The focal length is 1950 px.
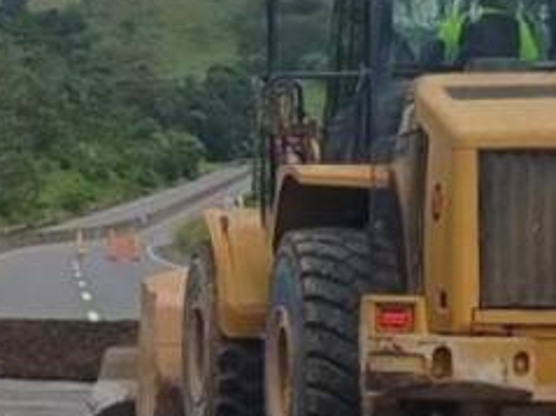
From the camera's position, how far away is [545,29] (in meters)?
12.0

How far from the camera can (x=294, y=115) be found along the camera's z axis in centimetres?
1301

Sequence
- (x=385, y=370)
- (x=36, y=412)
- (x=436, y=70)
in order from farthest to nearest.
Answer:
(x=36, y=412), (x=436, y=70), (x=385, y=370)

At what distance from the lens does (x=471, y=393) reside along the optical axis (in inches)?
389

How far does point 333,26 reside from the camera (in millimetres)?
12535

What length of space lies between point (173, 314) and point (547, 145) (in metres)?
5.42

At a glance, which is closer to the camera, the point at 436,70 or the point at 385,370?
the point at 385,370

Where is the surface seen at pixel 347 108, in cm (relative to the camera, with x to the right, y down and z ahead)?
(43, -62, 1234)

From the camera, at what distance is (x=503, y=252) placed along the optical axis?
33.0 ft

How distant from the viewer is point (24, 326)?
20.5 meters

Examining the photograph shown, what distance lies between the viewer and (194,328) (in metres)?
13.9

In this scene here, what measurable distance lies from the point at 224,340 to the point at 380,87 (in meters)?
2.09

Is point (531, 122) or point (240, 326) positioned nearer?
point (531, 122)

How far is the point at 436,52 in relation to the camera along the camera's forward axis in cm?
1191

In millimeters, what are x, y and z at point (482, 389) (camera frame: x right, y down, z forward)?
(1014, 905, 9858)

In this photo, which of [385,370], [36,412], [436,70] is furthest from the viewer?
[36,412]

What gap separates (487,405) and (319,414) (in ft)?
2.92

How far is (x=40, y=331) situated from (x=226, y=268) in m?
7.98

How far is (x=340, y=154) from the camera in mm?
12504

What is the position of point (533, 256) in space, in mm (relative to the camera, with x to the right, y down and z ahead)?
(1291, 250, 10092)

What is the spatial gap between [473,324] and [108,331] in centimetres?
1059

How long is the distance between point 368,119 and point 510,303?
2.16 metres
